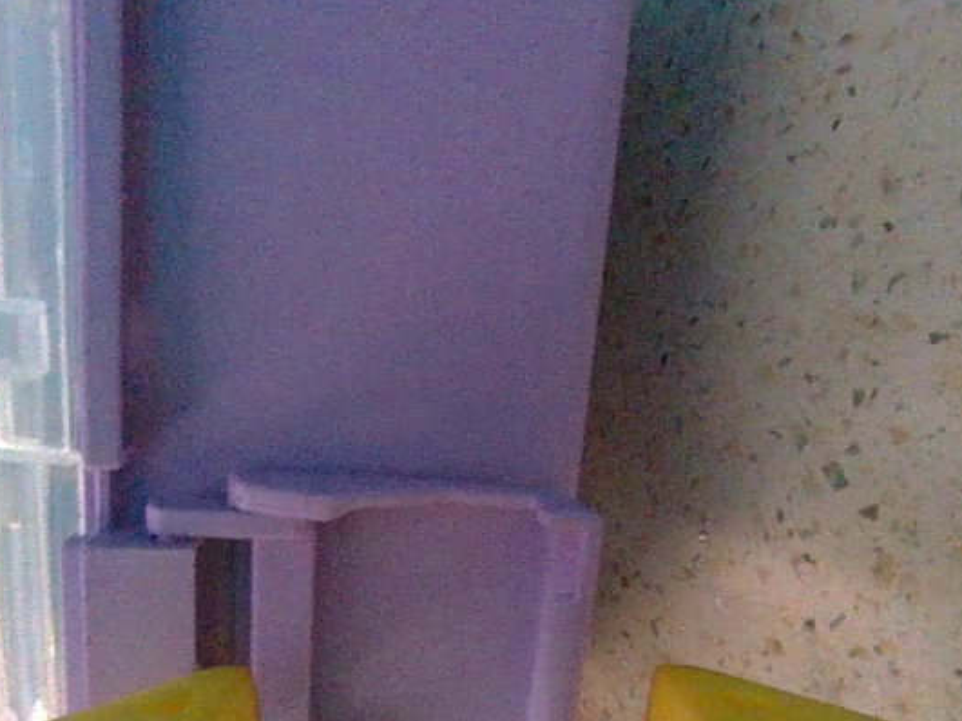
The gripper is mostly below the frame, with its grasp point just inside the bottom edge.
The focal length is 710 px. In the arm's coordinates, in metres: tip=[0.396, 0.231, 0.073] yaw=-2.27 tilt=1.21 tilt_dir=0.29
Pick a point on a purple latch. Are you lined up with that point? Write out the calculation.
Purple latch: at (403, 649)
Where the gripper would land if lowered straight down: (532, 690)
Error right in the picture ~ -0.007 m
Error up in the picture ~ 0.006 m
Picture right, in the arm's axes = (cos(yaw), sin(yaw)) = (cos(-2.27), sin(-2.27)) = (-0.644, -0.765)
Picture up, in the arm's axes = (-sin(yaw), cos(yaw)) = (0.765, -0.644)
Move = error right * picture right + error up * picture up = -0.007 * (-0.644, -0.765) + 0.006 * (0.765, -0.644) = (0.009, 0.001) m
New position = tip + move = (0.396, 0.231) + (0.009, 0.001) = (0.405, 0.232) m
Distance to move = sqrt(0.009**2 + 0.001**2) = 0.009 m
Lined up (within 0.02 m)? 0.009 < 0.02, so yes
